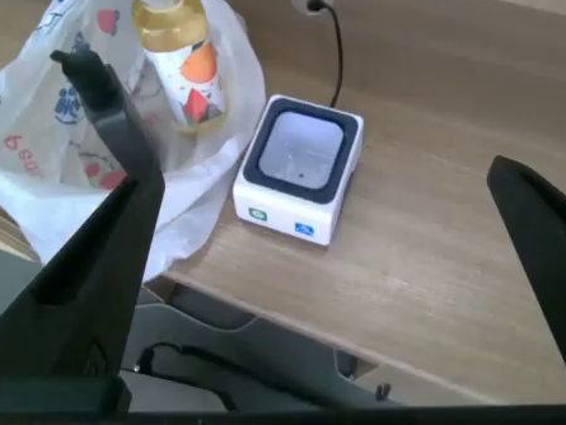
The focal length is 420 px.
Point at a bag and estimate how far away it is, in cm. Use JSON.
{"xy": [17, 136], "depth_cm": 39.1}
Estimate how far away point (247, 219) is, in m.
0.400
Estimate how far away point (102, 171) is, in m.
0.440
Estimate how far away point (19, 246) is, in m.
0.963
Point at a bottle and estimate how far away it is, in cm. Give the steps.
Location: (169, 19)
Endpoints: (148, 54), (209, 34)
Size in pixels = sqrt((209 - 148)**2 + (54 - 34)**2) = 64 px
Actual size ~ 5.5 cm
Depth = focal length * actual size / size in pixels = 420 * 5.5 / 64 = 36.1 cm
